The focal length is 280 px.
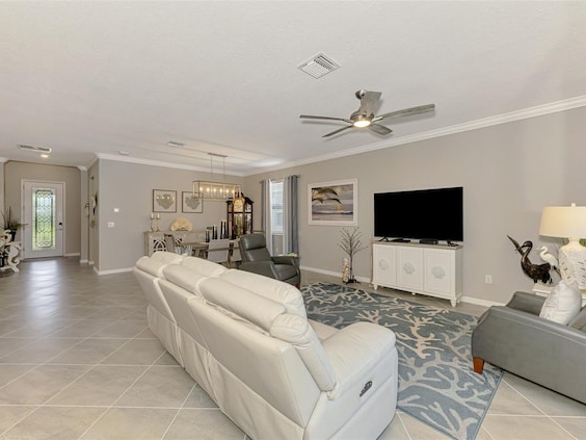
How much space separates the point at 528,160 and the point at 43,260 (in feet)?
36.7

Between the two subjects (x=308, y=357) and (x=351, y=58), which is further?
(x=351, y=58)

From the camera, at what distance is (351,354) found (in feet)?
4.80

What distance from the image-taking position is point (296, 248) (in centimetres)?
684

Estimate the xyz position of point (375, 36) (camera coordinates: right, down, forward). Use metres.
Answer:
(0.62, -1.38, 2.13)

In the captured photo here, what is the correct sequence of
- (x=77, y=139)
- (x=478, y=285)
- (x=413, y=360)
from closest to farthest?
1. (x=413, y=360)
2. (x=478, y=285)
3. (x=77, y=139)

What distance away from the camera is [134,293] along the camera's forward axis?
4.68 meters

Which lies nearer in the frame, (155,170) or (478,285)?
(478,285)

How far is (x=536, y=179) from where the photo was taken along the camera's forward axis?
363 cm

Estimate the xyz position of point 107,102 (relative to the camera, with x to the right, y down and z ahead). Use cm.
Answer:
(-220, -139, 334)

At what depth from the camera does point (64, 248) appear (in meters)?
8.74

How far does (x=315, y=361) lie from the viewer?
1.18 m

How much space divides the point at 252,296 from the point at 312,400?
0.52m

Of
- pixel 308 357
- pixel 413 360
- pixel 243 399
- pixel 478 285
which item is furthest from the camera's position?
pixel 478 285

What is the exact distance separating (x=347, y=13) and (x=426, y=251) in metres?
3.49

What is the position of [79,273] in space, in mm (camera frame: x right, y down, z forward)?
(-4803, 1192, 6328)

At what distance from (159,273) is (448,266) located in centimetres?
381

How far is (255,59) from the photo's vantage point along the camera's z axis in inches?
95.8

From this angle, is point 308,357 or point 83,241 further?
point 83,241

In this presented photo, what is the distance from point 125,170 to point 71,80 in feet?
13.3

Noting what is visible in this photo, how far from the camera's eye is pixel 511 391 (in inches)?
83.4

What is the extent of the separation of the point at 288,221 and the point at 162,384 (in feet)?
16.4

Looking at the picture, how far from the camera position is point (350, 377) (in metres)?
1.36
